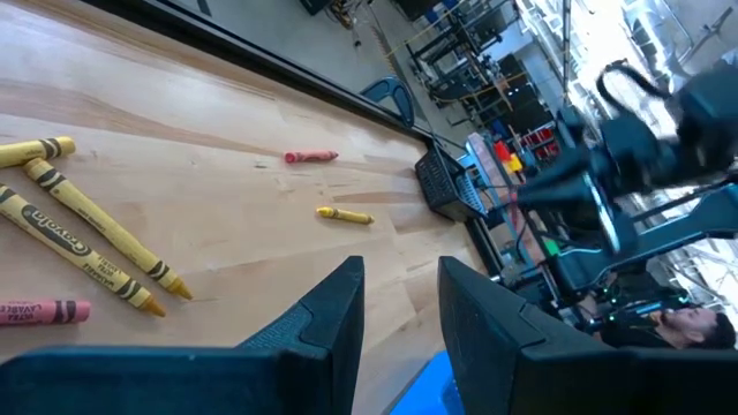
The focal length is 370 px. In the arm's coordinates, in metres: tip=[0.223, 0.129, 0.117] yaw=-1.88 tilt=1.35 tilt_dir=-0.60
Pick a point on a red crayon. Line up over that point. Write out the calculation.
Red crayon: pixel (313, 156)
Spot straight below the gripper: (153, 398)
Offset right in the picture ≈ 0.047 m
Offset up in the picture ≈ 0.246 m
Picture right, in the arm's axes = (cos(yaw), sin(yaw)) = (cos(-1.88), sin(-1.88)) = (-0.304, -0.953)
Picture up, in the arm's axes = (-sin(yaw), cos(yaw)) = (0.953, -0.304)
Move = offset right × picture right + offset up × picture up = 0.047 × (-0.304, -0.953) + 0.246 × (0.953, -0.304) = (0.220, -0.120) m
Target = tip + move = (0.223, 0.129) + (0.220, -0.120) = (0.443, 0.009) m
Distance to move = √(0.220² + (-0.120)²) = 0.251 m
Lined up before the move (within 0.02 m)? 0.251 ≥ 0.02, so no
